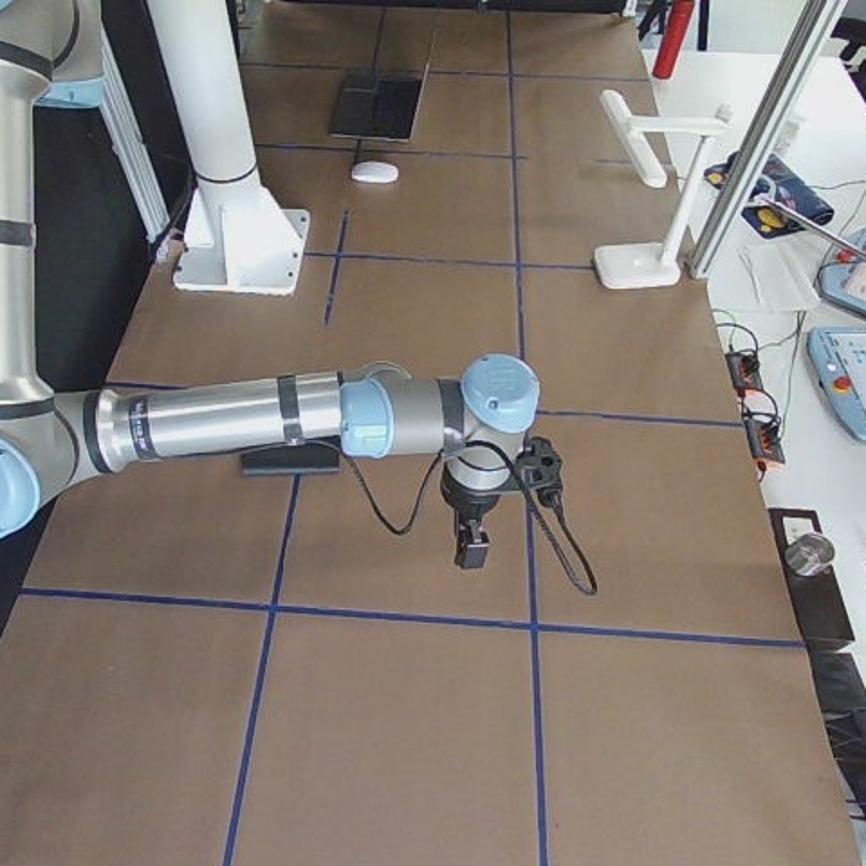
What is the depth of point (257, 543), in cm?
108.4
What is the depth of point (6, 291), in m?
0.574
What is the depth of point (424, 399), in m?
0.637
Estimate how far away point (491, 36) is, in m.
2.065
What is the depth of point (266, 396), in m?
0.746
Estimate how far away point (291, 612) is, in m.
1.020
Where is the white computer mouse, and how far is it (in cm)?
(374, 172), 163.1 cm
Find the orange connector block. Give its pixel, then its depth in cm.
(760, 421), 129.8 cm
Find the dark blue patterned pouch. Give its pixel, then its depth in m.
(773, 183), 1.762 m
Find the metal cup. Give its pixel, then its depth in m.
(809, 554), 1.084 m
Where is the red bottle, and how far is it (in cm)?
(677, 26), 200.0 cm
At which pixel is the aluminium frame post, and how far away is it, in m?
(814, 27), 1.018 m
